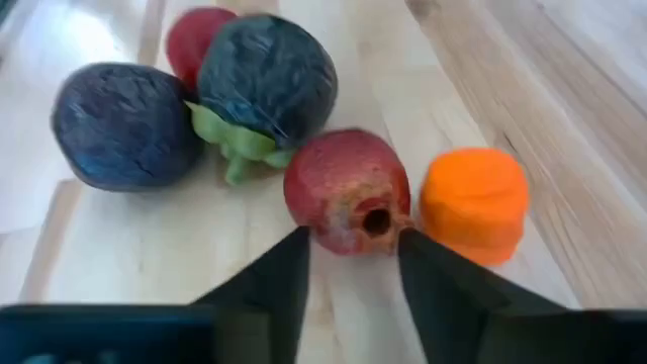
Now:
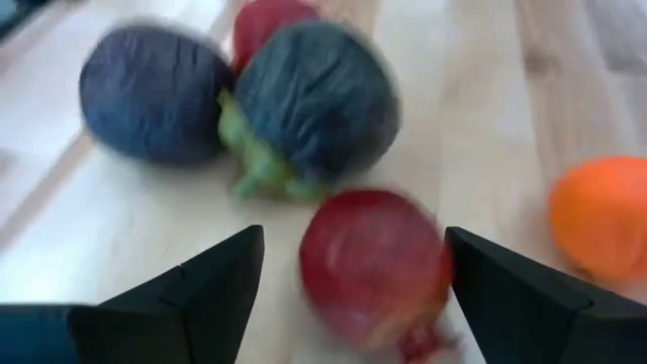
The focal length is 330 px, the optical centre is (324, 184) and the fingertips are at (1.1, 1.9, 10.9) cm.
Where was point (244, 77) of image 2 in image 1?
[201, 80]
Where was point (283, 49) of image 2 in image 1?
[228, 45]
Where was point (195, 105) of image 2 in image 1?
[169, 117]
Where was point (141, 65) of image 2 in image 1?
[110, 98]
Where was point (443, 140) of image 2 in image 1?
[373, 82]
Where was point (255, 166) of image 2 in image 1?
[239, 146]
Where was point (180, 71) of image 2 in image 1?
[144, 92]
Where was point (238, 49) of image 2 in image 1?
[180, 64]
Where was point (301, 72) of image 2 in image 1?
[251, 58]
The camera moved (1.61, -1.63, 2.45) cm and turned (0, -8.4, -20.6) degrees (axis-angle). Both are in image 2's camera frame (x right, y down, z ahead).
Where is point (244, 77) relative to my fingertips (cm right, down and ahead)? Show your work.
In image 1: (201, 80)
Lens distortion: small
Corrected for the turn = (201, 80) rotated by (0, 8.4, 20.6) degrees = (295, 57)
Shift in x = 295 - 244 = 51 px
Pixels from centre = 295 - 324 = -29 px
Depth = (focal length * move right - pixels from centre * move ahead) / shift = (330 * 1.61 - (-29) * 2.45) / 51 = (531.3 - (-71.05)) / 51 = 602.35 / 51 = 11.8 cm
Right of the camera = (x - centre x) * depth / focal length = (244 - 324) * 11.8 / 330 = -2.9 cm
Down from the camera = (y - centre y) * depth / focal length = (77 - 184) * 11.8 / 330 = -3.8 cm
From the fingertips = (right, down, depth) - fingertips = (-2.9, -3.8, 11.8) - (1.1, 1.9, 10.9) = (-4.0, -5.7, 0.9) cm
Between the fingers? no
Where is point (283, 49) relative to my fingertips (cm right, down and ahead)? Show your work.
In image 1: (228, 45)
Lens distortion: small
Corrected for the turn = (228, 45) rotated by (0, 8.4, 20.6) degrees = (331, 32)
Shift in x = 331 - 283 = 48 px
Pixels from centre = 331 - 324 = 7 px
Depth = (focal length * move right - pixels from centre * move ahead) / shift = (330 * 1.61 - 7 * 2.45) / 48 = (531.3 - 17.15) / 48 = 514.15 / 48 = 10.7 cm
Right of the camera = (x - centre x) * depth / focal length = (283 - 324) * 10.7 / 330 = -1.3 cm
Down from the camera = (y - centre y) * depth / focal length = (49 - 184) * 10.7 / 330 = -4.4 cm
From the fingertips = (right, down, depth) - fingertips = (-1.3, -4.4, 10.7) - (1.1, 1.9, 10.9) = (-2.4, -6.3, -0.2) cm
Between the fingers? no
